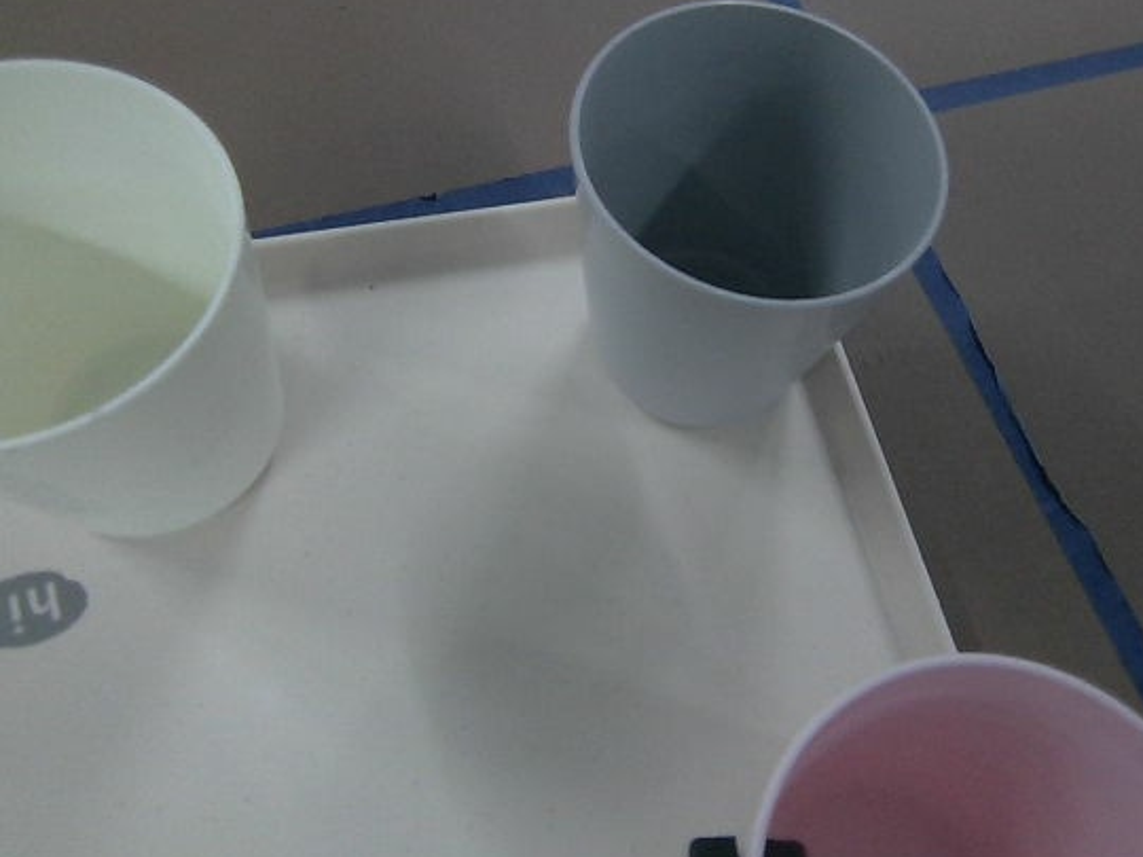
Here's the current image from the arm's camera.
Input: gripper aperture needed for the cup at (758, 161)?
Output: 2.9 inches.
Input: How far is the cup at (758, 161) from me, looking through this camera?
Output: 9.7 inches.
